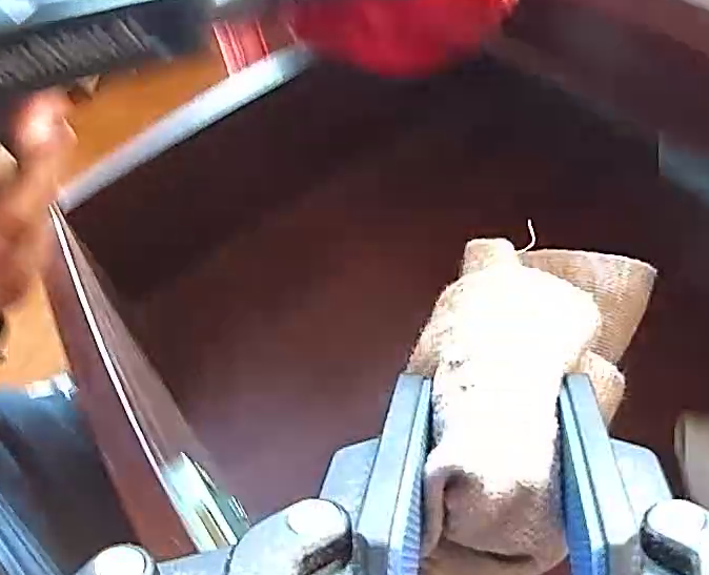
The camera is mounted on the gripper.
If you measured from the camera, would the open drawer at [690, 345] or the beige roll at [511, 397] be closer? beige roll
Find the distance between the spot at pixel [165, 199] and the camera. Give it in millimeters. Just the number. 320
Where along the depth axis is the spot at pixel [302, 95], counting from the camera in millimeters? Just the number. 321
depth from camera for the spot at pixel [173, 365]
Give it in millimeters. Just the number. 304
